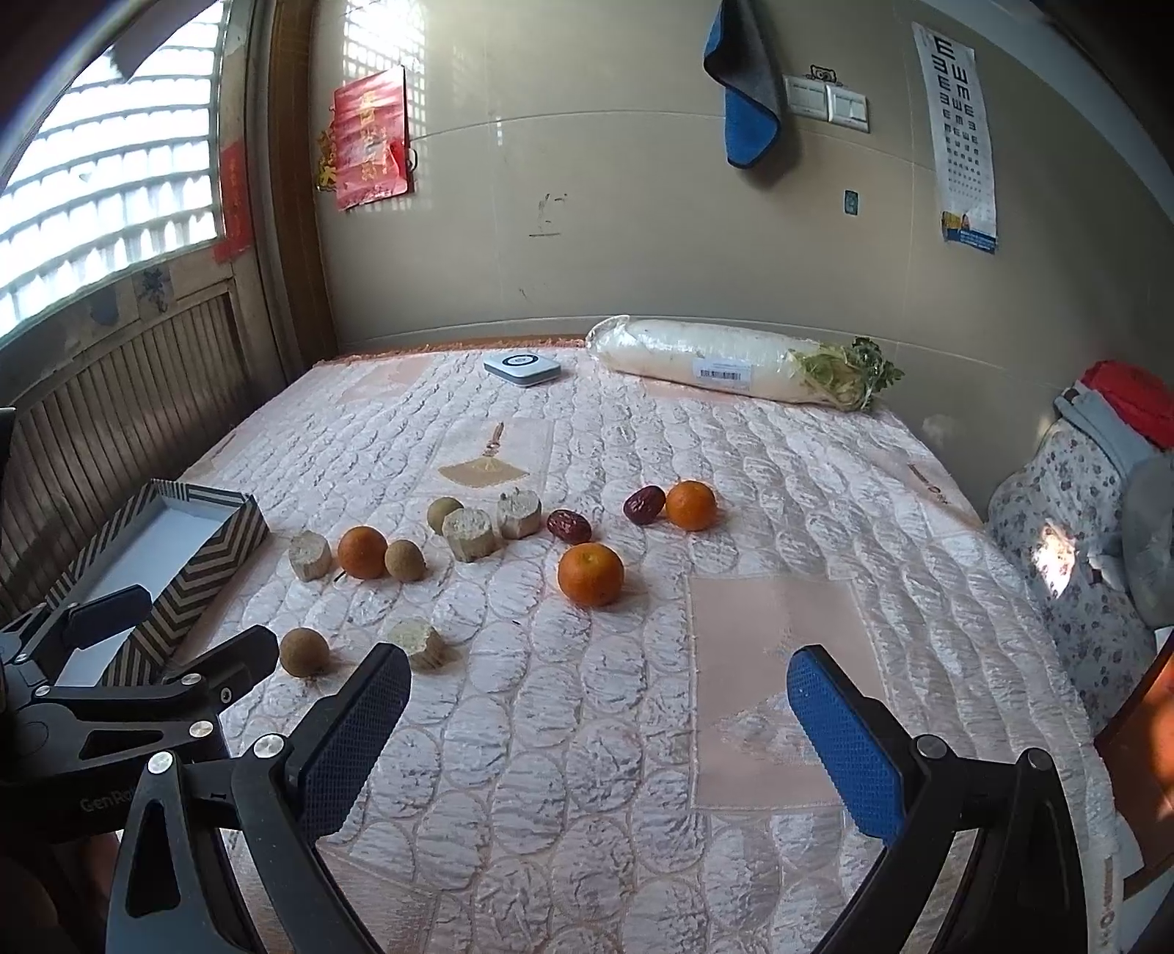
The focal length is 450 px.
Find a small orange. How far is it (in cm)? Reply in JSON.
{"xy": [690, 505], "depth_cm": 27.0}
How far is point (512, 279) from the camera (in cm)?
72.8
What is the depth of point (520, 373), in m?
0.474
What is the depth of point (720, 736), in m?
0.174
